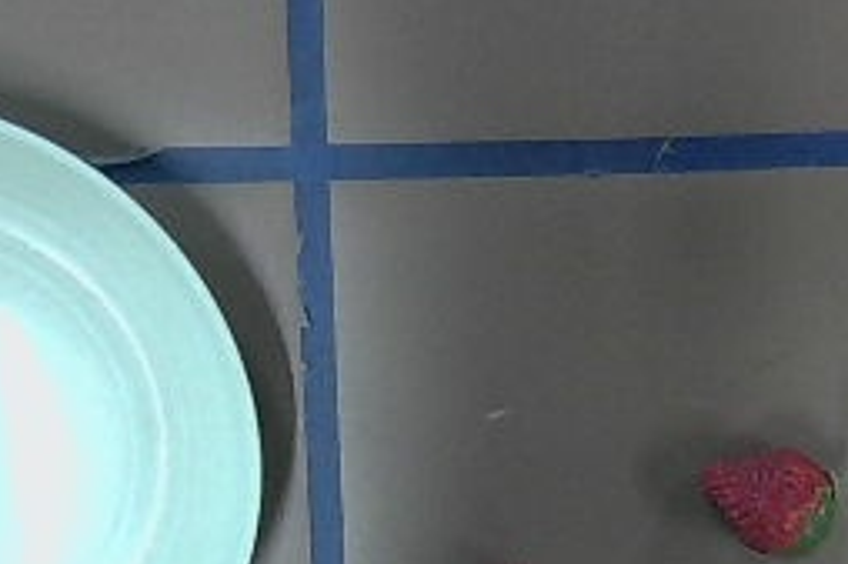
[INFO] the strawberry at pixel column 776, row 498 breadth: 3.5 cm
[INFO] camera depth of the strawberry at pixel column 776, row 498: 43.7 cm
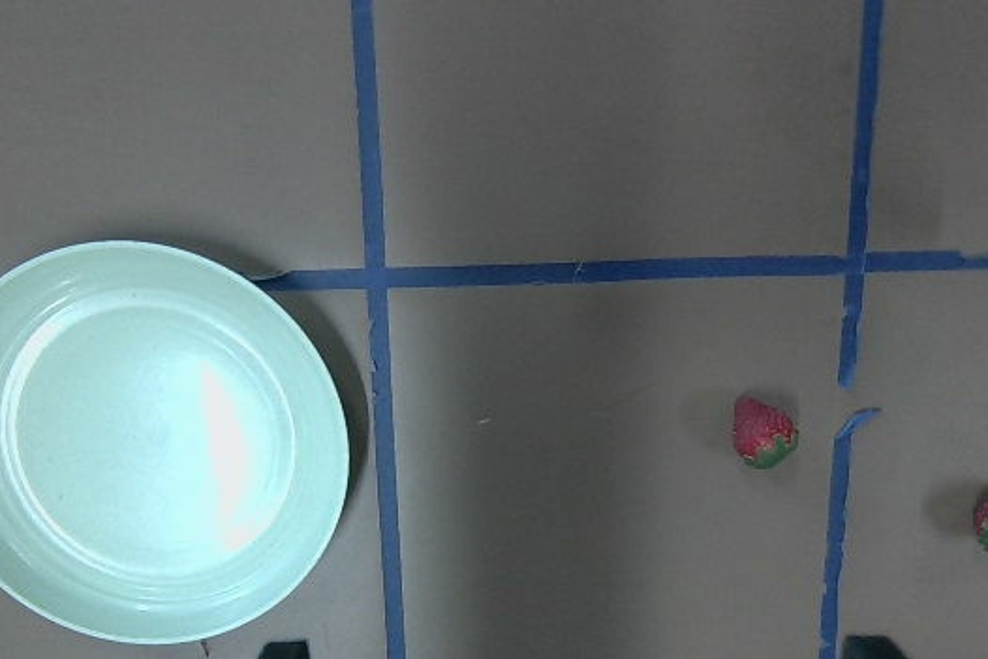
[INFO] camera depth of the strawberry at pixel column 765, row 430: 42.6 cm
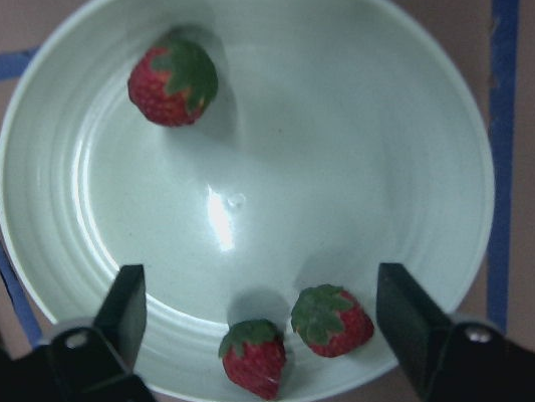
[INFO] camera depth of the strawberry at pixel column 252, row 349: 21.5 cm
